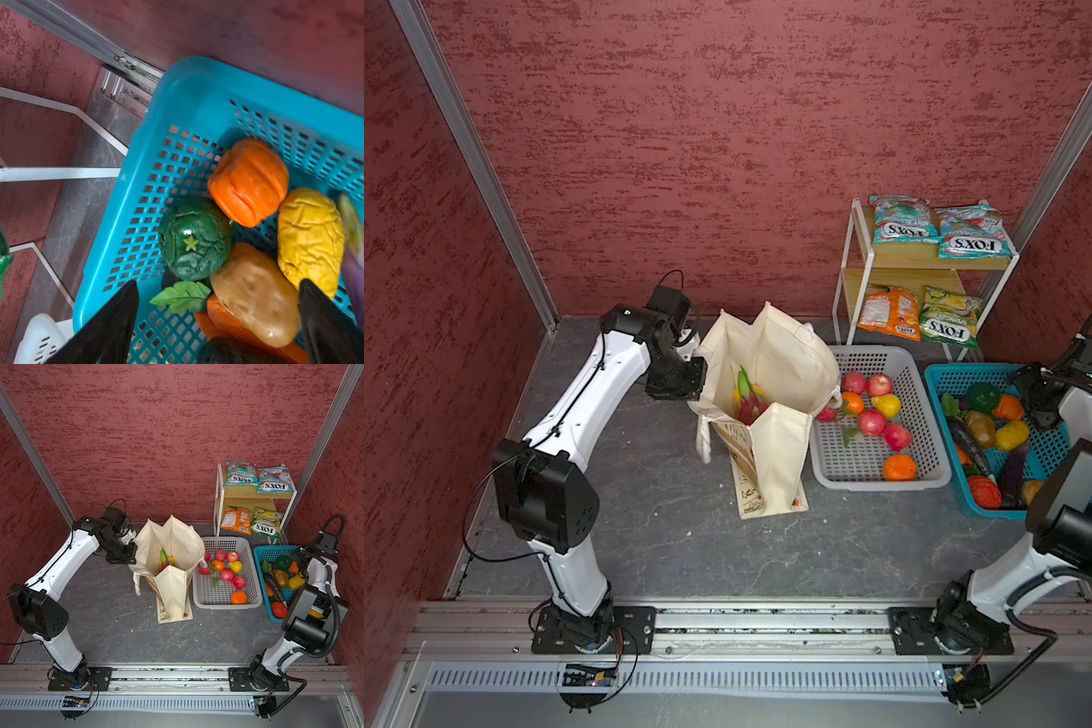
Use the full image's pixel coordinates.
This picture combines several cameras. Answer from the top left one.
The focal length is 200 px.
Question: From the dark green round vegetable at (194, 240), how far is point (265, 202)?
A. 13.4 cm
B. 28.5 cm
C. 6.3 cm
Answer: C.

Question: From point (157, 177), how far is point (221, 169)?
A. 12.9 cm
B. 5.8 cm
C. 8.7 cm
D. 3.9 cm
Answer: B.

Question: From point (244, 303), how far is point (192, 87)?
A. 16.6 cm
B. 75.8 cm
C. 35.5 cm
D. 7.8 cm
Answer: A.

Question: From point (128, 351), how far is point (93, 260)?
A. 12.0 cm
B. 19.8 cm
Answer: A.

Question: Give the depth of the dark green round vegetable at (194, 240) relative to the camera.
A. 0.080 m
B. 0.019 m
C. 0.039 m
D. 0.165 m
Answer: D.

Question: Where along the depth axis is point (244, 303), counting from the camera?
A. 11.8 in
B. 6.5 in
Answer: B.

